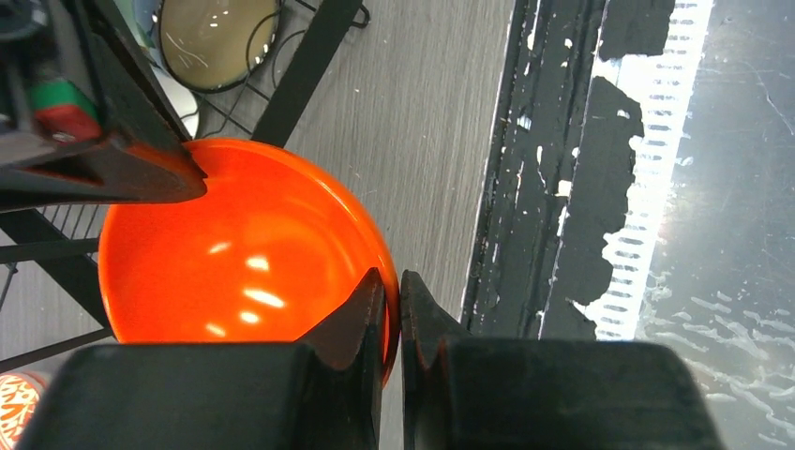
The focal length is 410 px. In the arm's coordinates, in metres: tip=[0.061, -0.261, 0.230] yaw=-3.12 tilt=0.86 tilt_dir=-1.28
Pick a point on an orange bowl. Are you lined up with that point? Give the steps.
Orange bowl: at (230, 266)
Spot straight below the gripper: (467, 235)
Gap right in the image ≈ -0.067 m
Gap up in the image ≈ 0.001 m
Image right, in the arm's axes = (cos(yaw), sin(yaw)) = (cos(-3.12), sin(-3.12)) = (-1.000, -0.022)
Image up, in the arm's axes = (-sin(yaw), cos(yaw)) = (0.022, -1.000)
Move = gap right × image right + gap up × image up = -0.067 × (-1.000, -0.022) + 0.001 × (0.022, -1.000) = (0.067, 0.000) m
Target = tip + move = (0.061, -0.261) + (0.067, 0.000) = (0.128, -0.261) m
Length of the move = √(0.067² + 0.000²) = 0.067 m
Lined up (within 0.02 m)? 0.067 ≥ 0.02, so no
